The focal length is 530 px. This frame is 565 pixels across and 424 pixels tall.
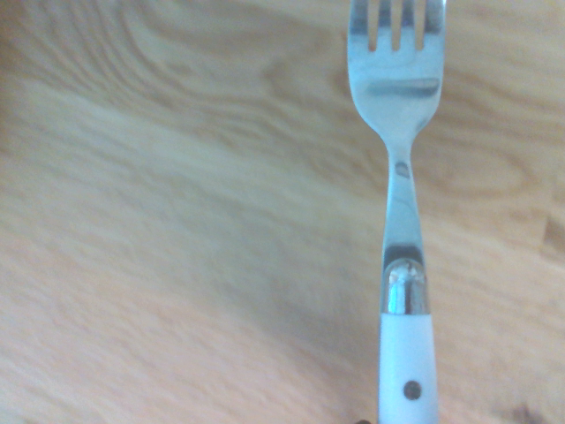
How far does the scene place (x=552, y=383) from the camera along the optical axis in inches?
6.85

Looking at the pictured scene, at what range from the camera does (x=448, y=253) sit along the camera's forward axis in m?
0.182

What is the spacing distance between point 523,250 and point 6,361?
0.178m

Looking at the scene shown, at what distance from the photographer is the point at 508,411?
0.173 metres

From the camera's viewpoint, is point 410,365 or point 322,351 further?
point 322,351

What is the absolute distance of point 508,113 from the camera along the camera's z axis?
188 millimetres

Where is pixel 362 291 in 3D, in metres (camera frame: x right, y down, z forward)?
(0.027, 0.029, 0.181)

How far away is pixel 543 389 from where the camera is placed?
0.570 ft

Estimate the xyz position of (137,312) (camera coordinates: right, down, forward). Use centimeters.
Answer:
(-5.0, 3.6, 18.3)

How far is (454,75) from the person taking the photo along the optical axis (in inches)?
7.50

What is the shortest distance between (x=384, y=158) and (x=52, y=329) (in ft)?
0.419

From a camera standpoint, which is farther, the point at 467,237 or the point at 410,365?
the point at 467,237

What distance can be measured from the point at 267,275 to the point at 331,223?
1.11 inches

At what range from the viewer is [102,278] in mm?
185

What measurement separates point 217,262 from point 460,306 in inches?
3.26

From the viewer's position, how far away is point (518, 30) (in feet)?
0.628

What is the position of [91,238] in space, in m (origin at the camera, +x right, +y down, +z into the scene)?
(-0.067, 0.011, 0.187)

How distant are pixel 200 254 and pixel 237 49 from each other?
7.5 centimetres

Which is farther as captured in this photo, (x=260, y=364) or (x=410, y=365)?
(x=260, y=364)

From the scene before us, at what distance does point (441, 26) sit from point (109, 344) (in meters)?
0.157

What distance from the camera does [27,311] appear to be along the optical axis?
0.184m
